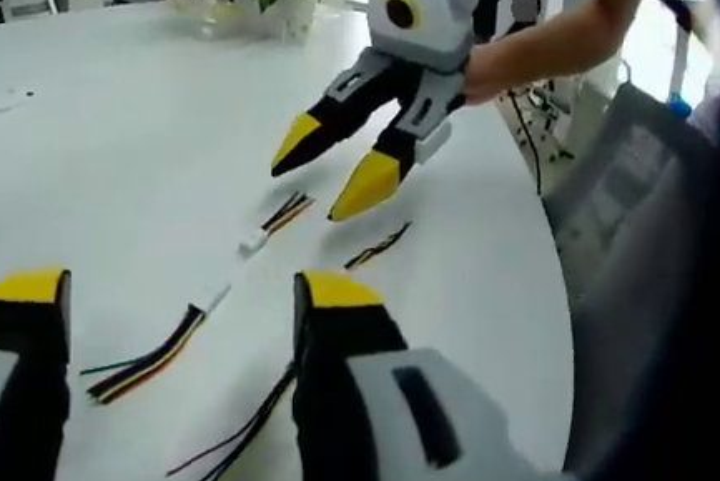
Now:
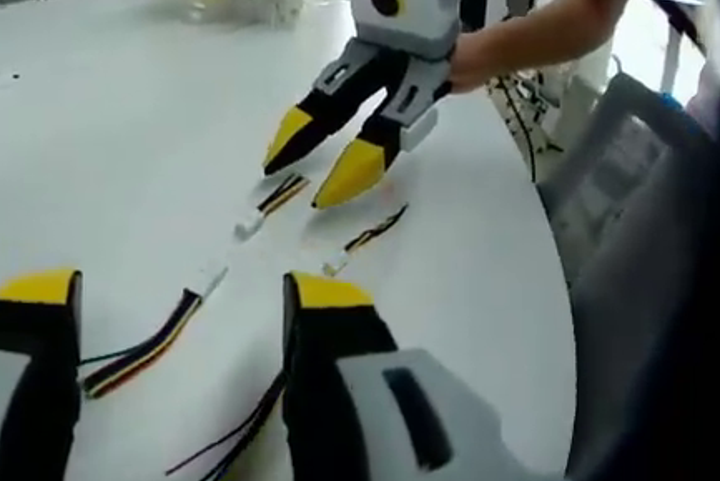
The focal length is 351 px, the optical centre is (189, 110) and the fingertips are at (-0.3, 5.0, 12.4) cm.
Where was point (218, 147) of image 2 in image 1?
[226, 164]
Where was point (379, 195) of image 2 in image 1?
[391, 209]
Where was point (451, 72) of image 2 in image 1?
[465, 84]
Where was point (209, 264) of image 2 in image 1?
[212, 281]
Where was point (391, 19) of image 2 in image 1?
[406, 31]
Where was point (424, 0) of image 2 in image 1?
[439, 13]
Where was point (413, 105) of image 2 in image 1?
[427, 118]
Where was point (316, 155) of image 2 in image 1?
[325, 162]
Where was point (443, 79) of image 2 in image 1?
[456, 91]
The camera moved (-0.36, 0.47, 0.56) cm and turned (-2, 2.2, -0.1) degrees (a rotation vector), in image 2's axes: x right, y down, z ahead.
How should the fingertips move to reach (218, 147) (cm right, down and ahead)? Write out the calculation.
In image 1: (226, 164)
Lens distortion: small
Corrected for the turn = (226, 164) rotated by (2, -2.2, 0.1) degrees = (212, 151)
Shift in x = 212 - 218 = -6 px, too small to triangulate
Depth by eye ~ 28.1 cm
Right of the camera = (x - centre x) * depth / focal length = (218 - 189) * 28.1 / 351 = 2.3 cm
Down from the camera = (y - centre y) * depth / focal length = (147 - 110) * 28.1 / 351 = 3.0 cm
From the fingertips = (right, down, depth) - fingertips = (2.3, 3.0, 28.1) - (-0.3, 5.0, 12.4) = (2.6, -2.0, 15.7) cm
Would closing now pinch that exact spot? no
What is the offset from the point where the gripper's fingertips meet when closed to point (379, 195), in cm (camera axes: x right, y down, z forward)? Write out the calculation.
In image 1: (391, 209)
Lens distortion: too large to triangulate
Depth by eye ~ 22.6 cm
Right of the camera ~ 14.1 cm
Down from the camera ~ 6.3 cm
From the fingertips = (right, down, depth) - fingertips = (14.1, 6.3, 22.6) - (-0.3, 5.0, 12.4) = (14.4, 1.3, 10.2) cm
Would closing now pinch that exact spot? no
